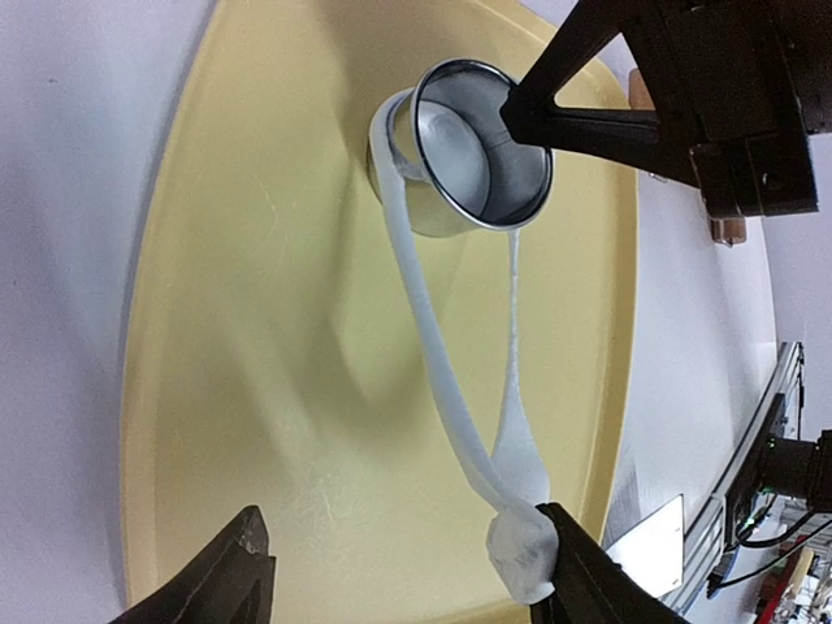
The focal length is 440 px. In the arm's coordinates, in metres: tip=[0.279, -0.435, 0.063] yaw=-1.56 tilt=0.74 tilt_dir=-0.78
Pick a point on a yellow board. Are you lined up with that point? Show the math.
Yellow board: pixel (278, 395)
Where the gripper would land if lowered vertically: (317, 465)
Error right in the image ≈ -0.013 m
Error up in the image ≈ 0.025 m
Image right, in the arm's axes = (cos(yaw), sin(yaw)) = (cos(-1.56), sin(-1.56)) = (0.011, -1.000)
Image up, in the arm's axes = (-sin(yaw), cos(yaw)) = (1.000, 0.011)
Move = error right × image right + error up × image up = -0.013 × (0.011, -1.000) + 0.025 × (1.000, 0.011) = (0.025, 0.013) m
New position = tip + move = (0.279, -0.435) + (0.025, 0.013) = (0.304, -0.422) m
Length of the move = √(0.025² + 0.013²) = 0.028 m
Lined up (within 0.02 m)? 0.028 ≥ 0.02, so no
